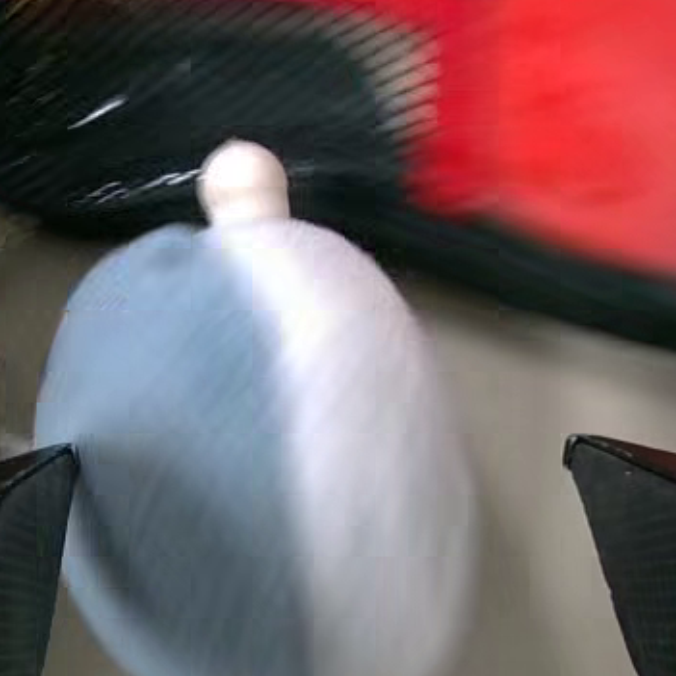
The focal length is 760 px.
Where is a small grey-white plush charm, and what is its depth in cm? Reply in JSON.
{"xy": [272, 546], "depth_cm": 8.7}
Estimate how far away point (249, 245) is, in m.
0.103
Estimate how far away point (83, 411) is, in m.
0.103
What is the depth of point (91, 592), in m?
0.105
